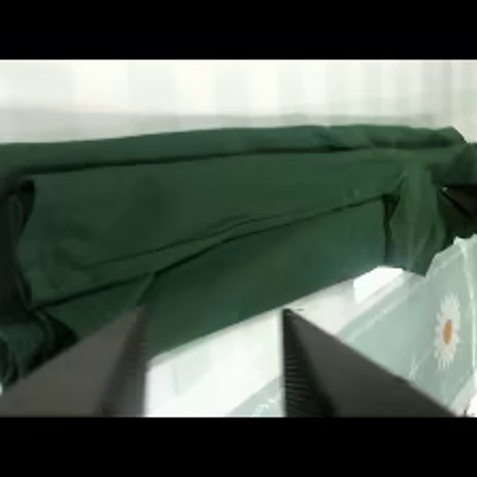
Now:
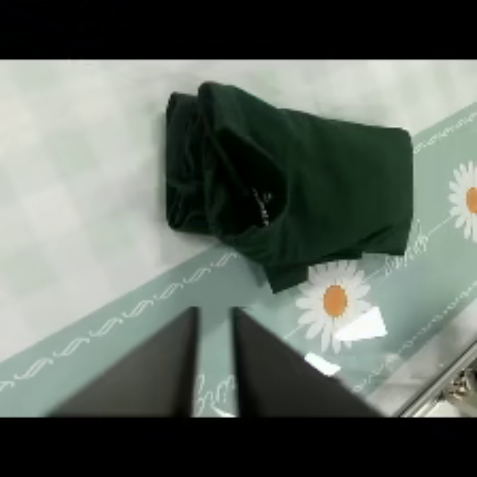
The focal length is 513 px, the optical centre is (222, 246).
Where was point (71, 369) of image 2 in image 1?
out of view
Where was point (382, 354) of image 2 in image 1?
out of view
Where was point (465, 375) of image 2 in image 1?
out of view
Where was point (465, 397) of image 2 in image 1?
out of view
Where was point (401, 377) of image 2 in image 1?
out of view
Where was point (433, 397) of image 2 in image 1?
out of view
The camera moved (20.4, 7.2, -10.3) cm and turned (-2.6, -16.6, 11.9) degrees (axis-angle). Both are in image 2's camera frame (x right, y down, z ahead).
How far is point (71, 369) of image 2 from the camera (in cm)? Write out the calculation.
Match in image 1: out of view, so can't triangulate
Depth: about 44.2 cm
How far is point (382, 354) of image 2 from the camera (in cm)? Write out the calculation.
Match in image 1: out of view, so can't triangulate
Depth: about 63.9 cm
